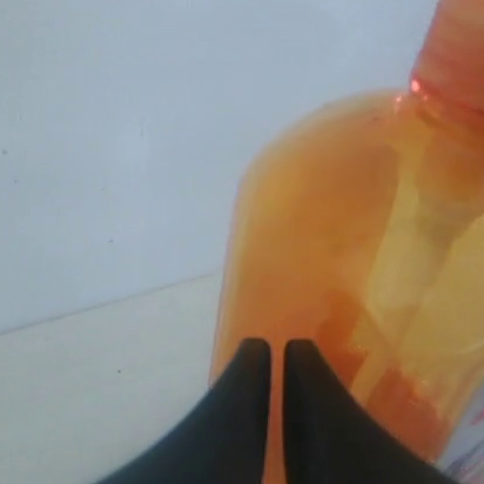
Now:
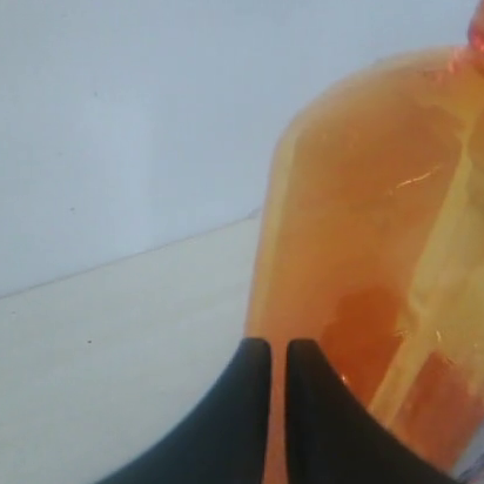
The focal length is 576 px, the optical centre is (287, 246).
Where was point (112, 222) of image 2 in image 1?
[133, 252]
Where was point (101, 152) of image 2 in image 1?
[127, 184]
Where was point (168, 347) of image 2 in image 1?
[182, 378]
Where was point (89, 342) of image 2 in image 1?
[105, 370]
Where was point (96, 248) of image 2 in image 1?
[116, 277]
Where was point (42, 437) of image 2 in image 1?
[55, 465]
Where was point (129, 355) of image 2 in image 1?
[144, 384]
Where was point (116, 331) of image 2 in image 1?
[132, 360]
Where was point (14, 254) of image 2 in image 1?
[37, 280]
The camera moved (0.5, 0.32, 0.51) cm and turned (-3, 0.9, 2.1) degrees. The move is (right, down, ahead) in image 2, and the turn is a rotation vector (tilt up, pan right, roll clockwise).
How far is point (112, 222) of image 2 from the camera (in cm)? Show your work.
Same point in image 1: (133, 252)
Lens distortion: small
Corrected for the turn = (133, 252) rotated by (3, -0.9, -2.1) degrees = (123, 228)
Disparity in x = 123 - 112 = 11 px
Pixels from centre = 123 - 287 = -164 px
Depth = (focal length × move right - pixels from centre × move ahead) / disparity = (576 × 0.5 - (-164) × 0.51) / 11 = (288 - (-83.64)) / 11 = 371.64 / 11 = 33.8 cm
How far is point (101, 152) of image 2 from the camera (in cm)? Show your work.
Same point in image 1: (127, 184)
Lens distortion: small
Corrected for the turn = (127, 184) rotated by (3, -0.9, -2.1) degrees = (113, 159)
Disparity in x = 113 - 101 = 12 px
Pixels from centre = 113 - 287 = -174 px
Depth = (focal length × move right - pixels from centre × move ahead) / disparity = (576 × 0.5 - (-174) × 0.51) / 12 = (288 - (-88.74)) / 12 = 376.74 / 12 = 31.4 cm
